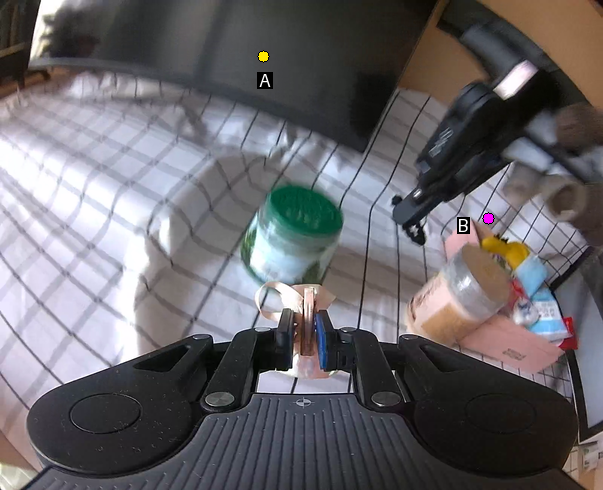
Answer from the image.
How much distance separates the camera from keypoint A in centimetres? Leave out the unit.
28.1

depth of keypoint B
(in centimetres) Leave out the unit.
42.1

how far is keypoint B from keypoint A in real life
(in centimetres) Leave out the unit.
44.1

